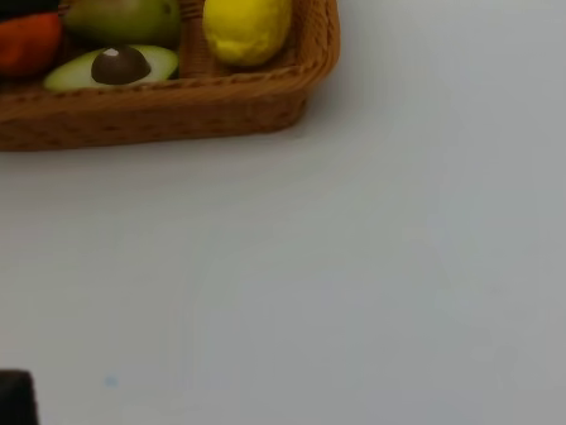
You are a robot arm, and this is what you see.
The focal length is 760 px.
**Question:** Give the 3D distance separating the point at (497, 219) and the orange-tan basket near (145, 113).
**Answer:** roughly 9.6 in

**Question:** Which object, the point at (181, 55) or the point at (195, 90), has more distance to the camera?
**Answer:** the point at (181, 55)

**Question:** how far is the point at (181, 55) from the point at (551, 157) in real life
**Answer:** roughly 11.7 in

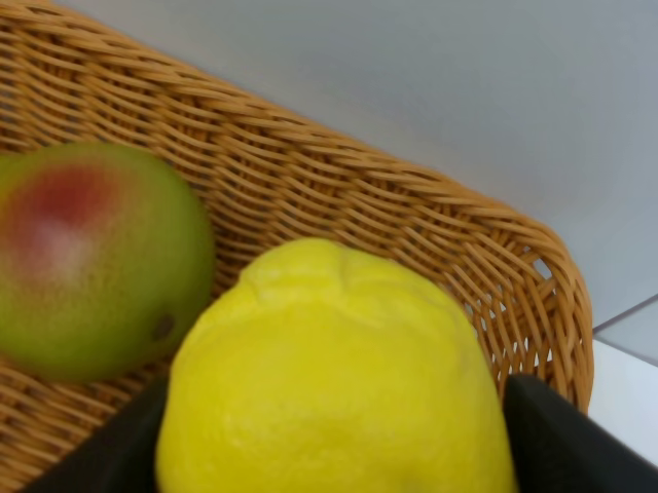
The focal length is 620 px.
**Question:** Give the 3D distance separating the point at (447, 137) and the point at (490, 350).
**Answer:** roughly 3.1 in

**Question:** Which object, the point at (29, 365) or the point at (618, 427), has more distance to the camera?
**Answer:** the point at (29, 365)

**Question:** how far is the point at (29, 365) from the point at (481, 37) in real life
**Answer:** roughly 6.1 in

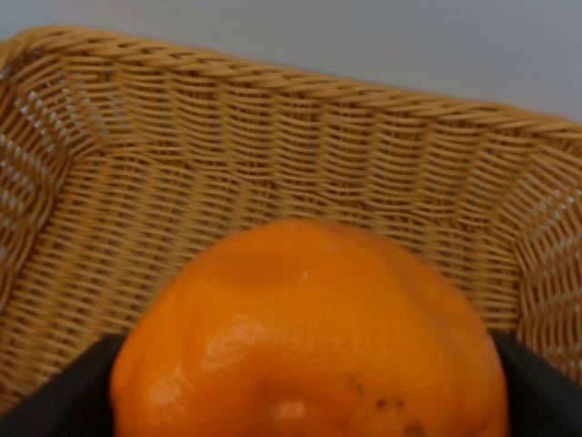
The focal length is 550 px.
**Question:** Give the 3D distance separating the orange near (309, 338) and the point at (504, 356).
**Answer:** roughly 2.2 in

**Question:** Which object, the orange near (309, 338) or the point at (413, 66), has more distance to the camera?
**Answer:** the point at (413, 66)

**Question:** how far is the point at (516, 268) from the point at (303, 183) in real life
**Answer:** roughly 4.4 in

